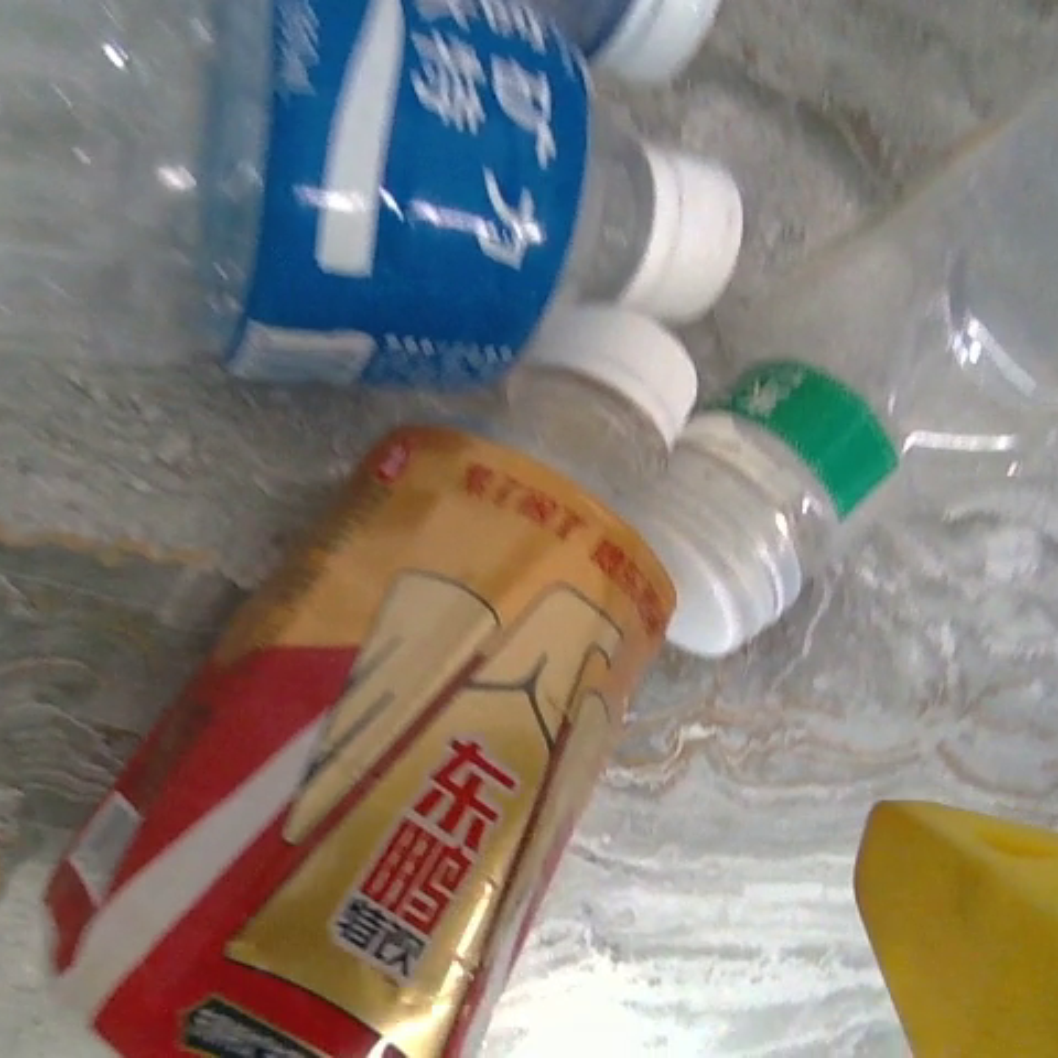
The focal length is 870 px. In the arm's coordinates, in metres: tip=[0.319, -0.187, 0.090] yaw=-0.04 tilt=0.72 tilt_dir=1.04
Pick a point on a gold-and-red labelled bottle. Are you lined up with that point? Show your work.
Gold-and-red labelled bottle: pixel (397, 774)
Going straight down, the gripper lands at: (379, 836)
Gap right in the picture ~ 0.002 m
Gap up in the picture ~ 0.007 m
Picture right, in the arm's axes = (cos(yaw), sin(yaw)) = (cos(-0.04), sin(-0.04)) = (0.999, -0.040)
Picture up, in the arm's axes = (-sin(yaw), cos(yaw)) = (0.040, 0.999)
Move = gap right * picture right + gap up * picture up = 0.002 * (0.999, -0.040) + 0.007 * (0.040, 0.999) = (0.002, 0.007) m
New position = tip + move = (0.319, -0.187) + (0.002, 0.007) = (0.321, -0.180) m
Distance to move = sqrt(0.002**2 + 0.007**2) = 0.007 m
Lined up (within 0.02 m)? 0.007 < 0.02, so yes
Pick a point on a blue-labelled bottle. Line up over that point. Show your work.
Blue-labelled bottle: pixel (397, 175)
Going straight down, the gripper lands at: (379, 836)
Gap right in the picture ~ 0.000 m
Gap up in the picture ~ 0.084 m
Picture right, in the arm's axes = (cos(yaw), sin(yaw)) = (cos(-0.04), sin(-0.04)) = (0.999, -0.040)
Picture up, in the arm's axes = (-sin(yaw), cos(yaw)) = (0.040, 0.999)
Move = gap right * picture right + gap up * picture up = 0.000 * (0.999, -0.040) + 0.084 * (0.040, 0.999) = (0.003, 0.084) m
New position = tip + move = (0.319, -0.187) + (0.003, 0.084) = (0.322, -0.103) m
Distance to move = sqrt(0.003**2 + 0.084**2) = 0.084 m
Lined up to begin with (within 0.02 m)? 0.084 >= 0.02, so no
